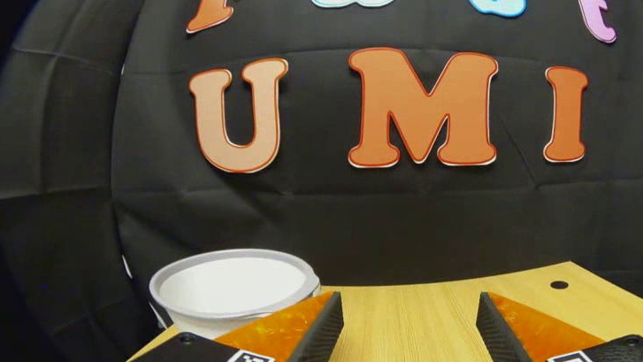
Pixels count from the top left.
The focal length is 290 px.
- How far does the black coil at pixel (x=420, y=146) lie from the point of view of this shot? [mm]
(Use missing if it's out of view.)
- missing
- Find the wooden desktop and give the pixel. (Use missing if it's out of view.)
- (x=408, y=340)
